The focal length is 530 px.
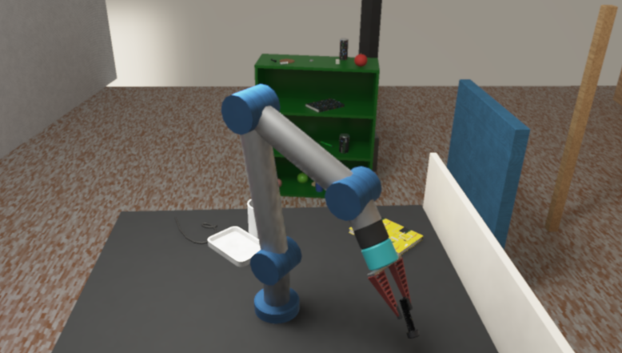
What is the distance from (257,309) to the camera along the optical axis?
1254 mm

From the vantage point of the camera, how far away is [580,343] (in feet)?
7.948

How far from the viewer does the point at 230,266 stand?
4.752 feet

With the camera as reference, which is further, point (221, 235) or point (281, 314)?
point (221, 235)

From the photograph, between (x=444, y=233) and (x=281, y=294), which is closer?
(x=281, y=294)

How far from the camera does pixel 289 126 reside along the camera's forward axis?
1.069 meters

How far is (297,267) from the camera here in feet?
4.744

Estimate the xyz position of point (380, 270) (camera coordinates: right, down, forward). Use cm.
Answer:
(13.7, 18.6, 104.1)

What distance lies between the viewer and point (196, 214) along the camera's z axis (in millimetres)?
1695

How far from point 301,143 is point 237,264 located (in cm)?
52.7

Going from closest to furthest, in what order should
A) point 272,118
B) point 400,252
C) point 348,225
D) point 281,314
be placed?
point 272,118 → point 281,314 → point 400,252 → point 348,225

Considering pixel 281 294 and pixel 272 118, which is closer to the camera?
pixel 272 118

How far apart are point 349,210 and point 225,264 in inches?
21.47

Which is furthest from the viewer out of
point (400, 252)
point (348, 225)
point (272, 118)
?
point (348, 225)

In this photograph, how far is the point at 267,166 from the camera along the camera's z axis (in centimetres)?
111.6

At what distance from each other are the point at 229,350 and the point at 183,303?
205mm

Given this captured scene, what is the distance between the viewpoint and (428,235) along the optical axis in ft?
5.250

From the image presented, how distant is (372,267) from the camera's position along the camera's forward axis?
1.052 meters

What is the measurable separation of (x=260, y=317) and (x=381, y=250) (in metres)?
0.385

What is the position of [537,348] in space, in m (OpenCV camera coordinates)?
(0.441, 0.335, 1.014)

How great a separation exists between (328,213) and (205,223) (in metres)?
0.395

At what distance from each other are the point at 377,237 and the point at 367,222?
0.037 m

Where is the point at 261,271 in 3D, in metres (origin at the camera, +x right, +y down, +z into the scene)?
(-0.112, 0.217, 1.200)
